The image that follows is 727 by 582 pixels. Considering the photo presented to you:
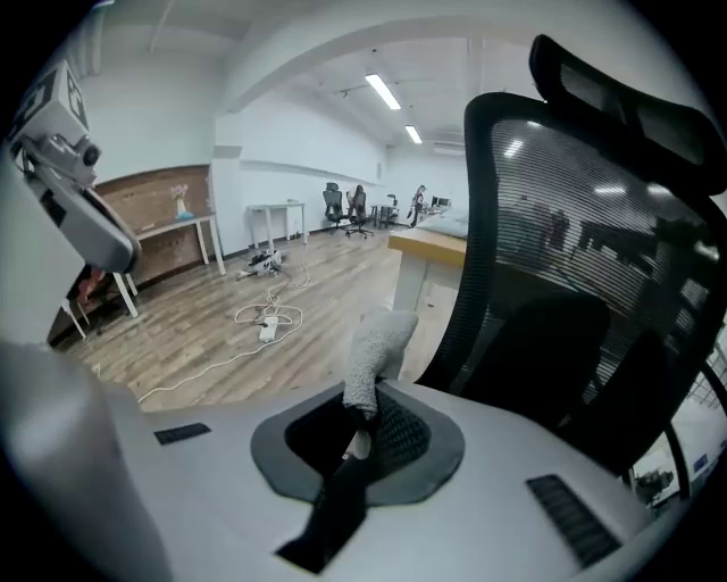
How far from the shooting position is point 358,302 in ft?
4.81

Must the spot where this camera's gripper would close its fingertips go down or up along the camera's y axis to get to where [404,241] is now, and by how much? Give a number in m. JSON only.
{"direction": "up", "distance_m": 0.141}

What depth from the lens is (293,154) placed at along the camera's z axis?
246.8cm

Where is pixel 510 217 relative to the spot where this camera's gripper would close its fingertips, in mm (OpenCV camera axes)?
(170, -137, 42)

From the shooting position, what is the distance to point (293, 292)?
1.52 meters

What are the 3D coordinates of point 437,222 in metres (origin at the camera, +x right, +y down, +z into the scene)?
(0.201, -0.194, 0.429)

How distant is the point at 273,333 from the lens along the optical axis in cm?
102.5

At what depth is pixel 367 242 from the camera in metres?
3.33

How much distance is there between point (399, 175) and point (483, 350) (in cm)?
609.4

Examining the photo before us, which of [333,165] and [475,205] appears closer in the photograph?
[475,205]

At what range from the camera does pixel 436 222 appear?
1.417ft

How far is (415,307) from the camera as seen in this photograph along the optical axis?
332 mm

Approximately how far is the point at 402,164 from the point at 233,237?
513.6 cm

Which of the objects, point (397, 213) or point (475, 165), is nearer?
point (475, 165)

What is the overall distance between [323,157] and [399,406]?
13.864 feet

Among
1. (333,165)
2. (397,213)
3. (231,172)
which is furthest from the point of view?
(397,213)

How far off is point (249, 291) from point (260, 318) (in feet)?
1.60

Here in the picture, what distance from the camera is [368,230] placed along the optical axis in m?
4.47

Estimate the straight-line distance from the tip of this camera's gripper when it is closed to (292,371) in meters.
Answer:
0.90

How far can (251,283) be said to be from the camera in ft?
5.24

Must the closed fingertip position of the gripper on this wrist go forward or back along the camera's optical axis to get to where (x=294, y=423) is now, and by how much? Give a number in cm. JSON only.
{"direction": "back", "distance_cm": 4.9}

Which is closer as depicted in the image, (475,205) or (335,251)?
(475,205)

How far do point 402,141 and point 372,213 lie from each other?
100.20 inches

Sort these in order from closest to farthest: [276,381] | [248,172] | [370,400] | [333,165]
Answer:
[370,400] → [276,381] → [248,172] → [333,165]

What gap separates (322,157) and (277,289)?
3162mm

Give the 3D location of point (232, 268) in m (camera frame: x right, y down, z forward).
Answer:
(-1.704, -0.313, 1.882)

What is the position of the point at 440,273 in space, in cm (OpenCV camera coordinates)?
(13.1, -3.4, 28.2)
